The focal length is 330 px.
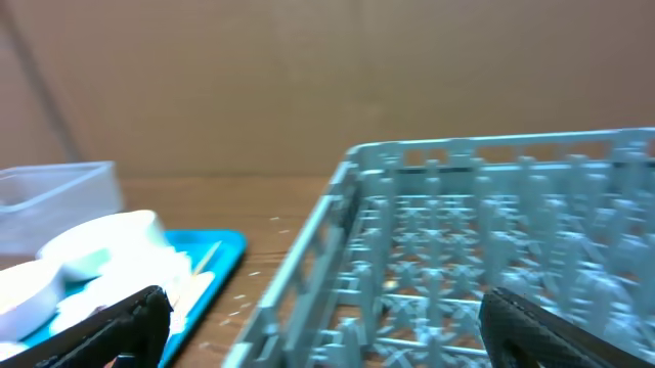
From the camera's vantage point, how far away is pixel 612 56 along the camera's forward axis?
458mm

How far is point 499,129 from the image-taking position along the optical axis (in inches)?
21.29

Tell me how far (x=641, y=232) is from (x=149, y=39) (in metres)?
0.845

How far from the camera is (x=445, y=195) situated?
0.475m

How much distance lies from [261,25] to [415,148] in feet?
1.170

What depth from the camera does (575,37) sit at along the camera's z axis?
461 millimetres

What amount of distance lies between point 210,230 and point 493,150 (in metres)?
0.436

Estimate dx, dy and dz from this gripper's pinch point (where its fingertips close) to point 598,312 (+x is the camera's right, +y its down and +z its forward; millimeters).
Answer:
(185, 53, 128)

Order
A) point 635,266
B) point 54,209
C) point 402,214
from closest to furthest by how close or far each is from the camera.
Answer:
point 635,266
point 402,214
point 54,209

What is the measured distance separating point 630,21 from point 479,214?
1.116 feet

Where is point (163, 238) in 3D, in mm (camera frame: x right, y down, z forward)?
(-202, 70, 414)

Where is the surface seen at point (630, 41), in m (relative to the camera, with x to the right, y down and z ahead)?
(0.415, -0.192, 0.446)

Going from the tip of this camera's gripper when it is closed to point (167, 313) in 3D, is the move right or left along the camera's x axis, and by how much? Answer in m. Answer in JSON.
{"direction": "left", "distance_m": 0.045}

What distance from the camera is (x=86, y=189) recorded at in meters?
0.579

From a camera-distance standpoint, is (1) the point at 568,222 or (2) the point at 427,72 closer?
(1) the point at 568,222

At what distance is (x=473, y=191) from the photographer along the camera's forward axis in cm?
45.2

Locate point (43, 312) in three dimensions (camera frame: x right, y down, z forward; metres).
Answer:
(-0.315, 0.145, 0.368)

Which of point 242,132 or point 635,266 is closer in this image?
point 635,266

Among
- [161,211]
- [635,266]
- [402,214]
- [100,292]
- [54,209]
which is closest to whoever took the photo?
[635,266]

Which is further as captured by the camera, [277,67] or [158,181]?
[158,181]

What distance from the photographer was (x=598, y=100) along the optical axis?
1.587 ft

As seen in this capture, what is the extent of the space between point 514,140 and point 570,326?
415mm

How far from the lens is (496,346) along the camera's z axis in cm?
8.7

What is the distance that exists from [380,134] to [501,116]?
0.656 ft

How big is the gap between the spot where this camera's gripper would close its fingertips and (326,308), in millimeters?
232

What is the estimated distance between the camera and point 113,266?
0.393 m

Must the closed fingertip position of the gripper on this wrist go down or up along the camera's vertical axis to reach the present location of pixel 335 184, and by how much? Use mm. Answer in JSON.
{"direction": "up", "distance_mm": 33}
